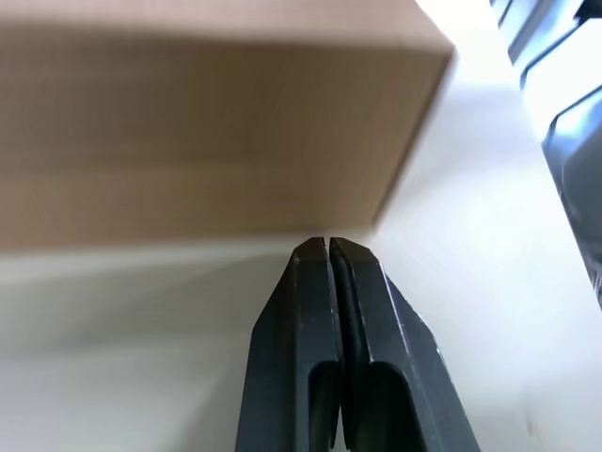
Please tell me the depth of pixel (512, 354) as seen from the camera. 3.8 inches
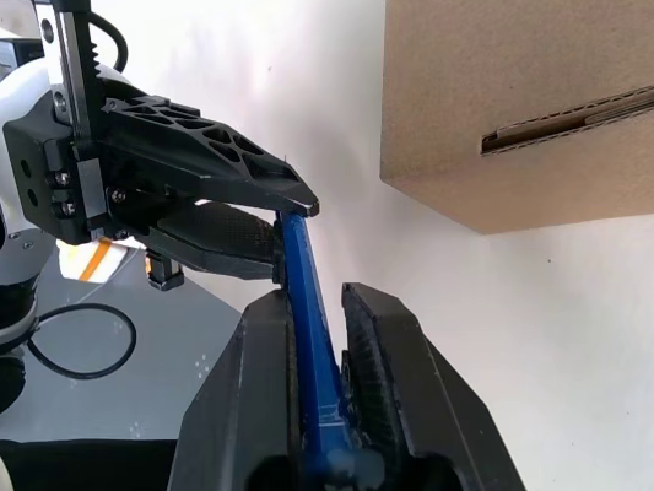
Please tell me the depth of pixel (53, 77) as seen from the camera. 5.5 inches
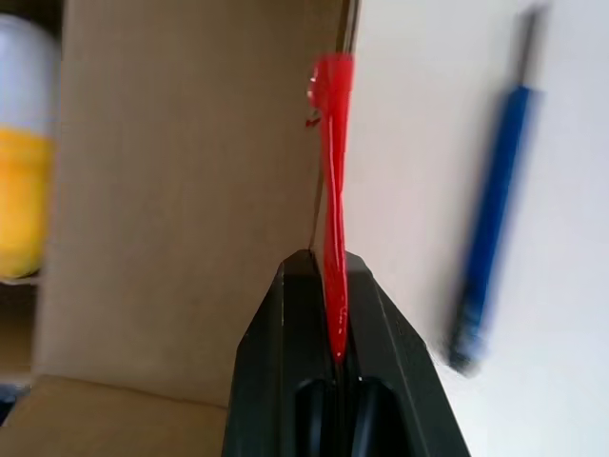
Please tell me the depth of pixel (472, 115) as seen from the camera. 6.4 inches
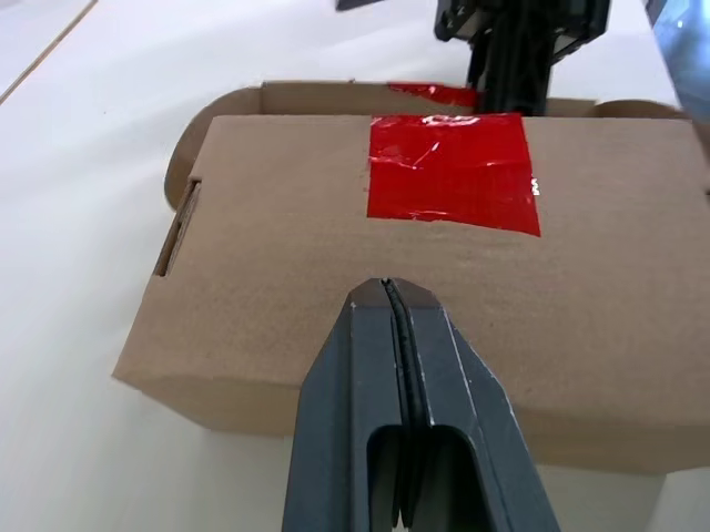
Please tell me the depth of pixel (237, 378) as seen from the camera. 3.9 inches
